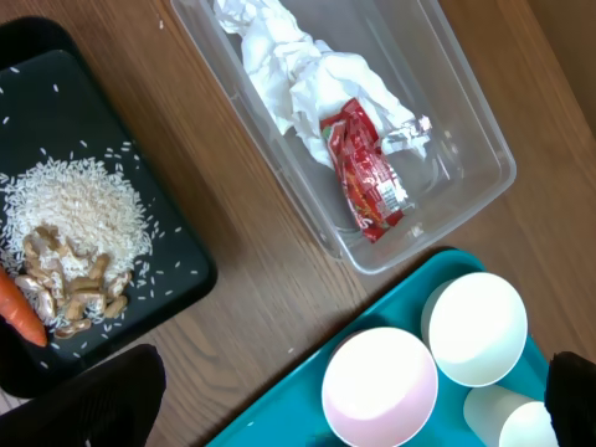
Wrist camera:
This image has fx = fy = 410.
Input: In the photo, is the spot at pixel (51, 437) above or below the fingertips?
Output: The spot at pixel (51, 437) appears below the fingertips in the photo.
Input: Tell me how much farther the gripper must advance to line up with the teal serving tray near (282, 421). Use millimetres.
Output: 209 mm more.
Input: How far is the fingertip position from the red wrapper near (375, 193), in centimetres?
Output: 32.4 cm from the fingertips.
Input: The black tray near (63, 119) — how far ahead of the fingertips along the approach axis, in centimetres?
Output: About 29.2 cm.
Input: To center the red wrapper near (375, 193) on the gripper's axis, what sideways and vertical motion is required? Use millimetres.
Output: It's 19 mm to the right and 80 mm down in the gripper's frame.
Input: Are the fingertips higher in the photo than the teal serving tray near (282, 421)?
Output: Yes.
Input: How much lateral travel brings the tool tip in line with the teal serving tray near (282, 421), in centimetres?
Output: It's 7.5 cm to the left.
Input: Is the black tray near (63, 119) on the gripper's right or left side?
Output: Left, that's it.
